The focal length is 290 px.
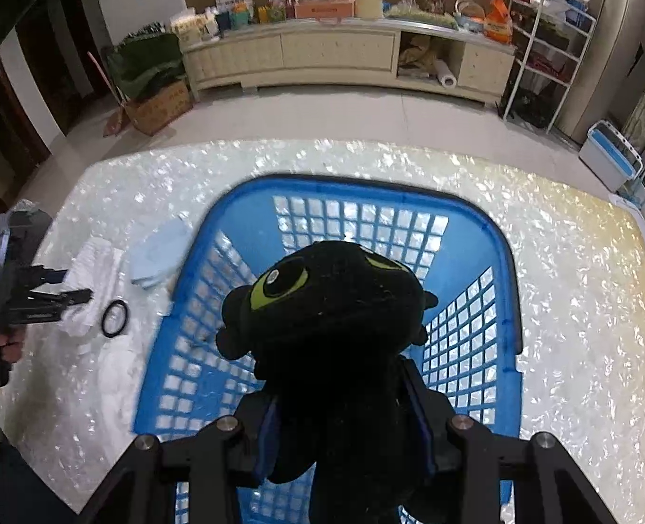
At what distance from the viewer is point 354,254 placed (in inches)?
3.85

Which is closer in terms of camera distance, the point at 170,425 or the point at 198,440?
the point at 198,440

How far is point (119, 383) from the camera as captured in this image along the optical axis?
0.669 ft

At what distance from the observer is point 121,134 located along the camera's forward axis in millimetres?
1393

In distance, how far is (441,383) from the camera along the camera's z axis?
6.80 inches

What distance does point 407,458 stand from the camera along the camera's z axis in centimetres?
7.7

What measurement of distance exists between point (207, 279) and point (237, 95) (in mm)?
1603

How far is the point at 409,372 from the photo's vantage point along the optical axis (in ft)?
0.325

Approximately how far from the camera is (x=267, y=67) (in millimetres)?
1229

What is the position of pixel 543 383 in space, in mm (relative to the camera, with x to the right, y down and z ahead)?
(200, 106, 189)

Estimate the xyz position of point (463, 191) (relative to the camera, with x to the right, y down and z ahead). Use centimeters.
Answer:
(17.0, -9.1, 31.8)

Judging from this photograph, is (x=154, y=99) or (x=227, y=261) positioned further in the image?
(x=154, y=99)

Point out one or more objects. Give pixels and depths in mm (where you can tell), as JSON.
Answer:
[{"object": "long cabinet", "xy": [342, 61], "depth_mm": 1172}, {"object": "towel", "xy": [97, 264], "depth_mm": 309}, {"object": "black plush toy", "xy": [333, 331], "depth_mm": 85}, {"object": "blue mesh basket", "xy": [499, 236]}]

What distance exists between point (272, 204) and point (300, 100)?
4.375ft

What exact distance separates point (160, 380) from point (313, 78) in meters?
1.534

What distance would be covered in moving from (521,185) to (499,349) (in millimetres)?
322

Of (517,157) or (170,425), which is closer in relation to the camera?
(170,425)

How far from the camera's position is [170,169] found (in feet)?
1.271
